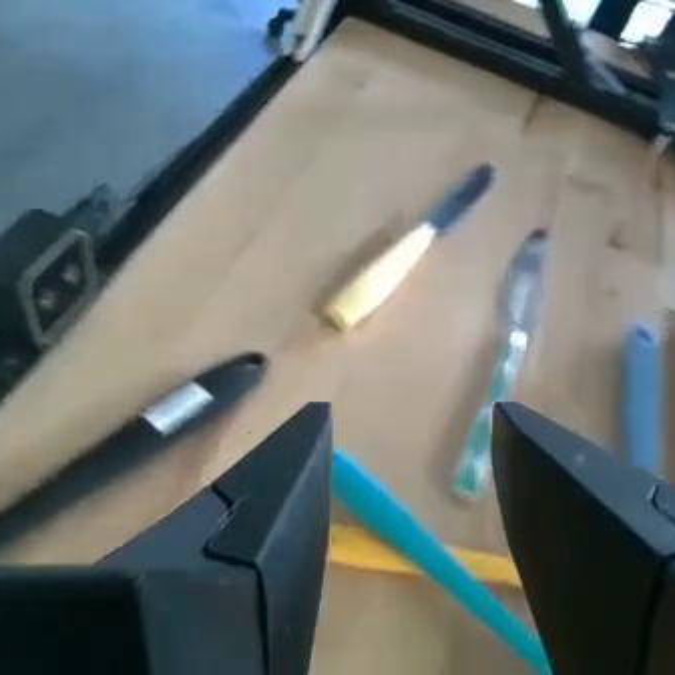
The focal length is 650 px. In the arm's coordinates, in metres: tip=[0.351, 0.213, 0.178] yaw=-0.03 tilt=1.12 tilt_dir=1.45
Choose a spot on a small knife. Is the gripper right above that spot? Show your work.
Small knife: at (519, 294)
Going straight down, the gripper lands: below the image
Offset right in the image ≈ 0.128 m
Offset up in the image ≈ 0.234 m
Image right, in the arm's axes = (cos(yaw), sin(yaw)) = (cos(-0.03), sin(-0.03)) = (1.000, -0.030)
Image up, in the arm's axes = (-sin(yaw), cos(yaw)) = (0.030, 1.000)
Move = offset right · image right + offset up · image up = 0.128 · (1.000, -0.030) + 0.234 · (0.030, 1.000) = (0.135, 0.230) m
New position = tip + move = (0.351, 0.213) + (0.135, 0.230) = (0.486, 0.443) m
Distance to move = √(0.135² + 0.230²) = 0.267 m
Lined up (within 0.02 m)? 0.267 ≥ 0.02, so no
